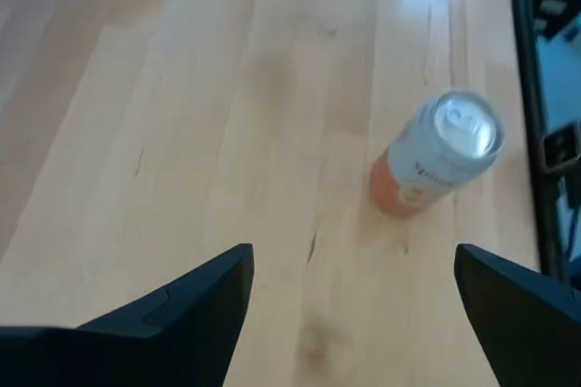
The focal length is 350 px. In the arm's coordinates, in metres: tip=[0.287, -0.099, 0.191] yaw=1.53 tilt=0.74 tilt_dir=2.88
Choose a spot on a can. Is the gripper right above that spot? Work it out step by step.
Can: at (444, 148)
Going straight down, the gripper lands at: (286, 305)
Error right in the picture ≈ 0.088 m
Error up in the picture ≈ 0.091 m
Picture right, in the arm's axes = (cos(yaw), sin(yaw)) = (cos(1.53), sin(1.53)) = (0.041, 0.999)
Picture up, in the arm's axes = (-sin(yaw), cos(yaw)) = (-0.999, 0.041)
Move = error right · picture right + error up · picture up = 0.088 · (0.041, 0.999) + 0.091 · (-0.999, 0.041) = (-0.087, 0.092) m
Target = tip + move = (0.287, -0.099) + (-0.087, 0.092) = (0.200, -0.007) m
Distance to move = √((-0.087)² + 0.092²) = 0.127 m
Lined up (within 0.02 m)? 0.127 ≥ 0.02, so no
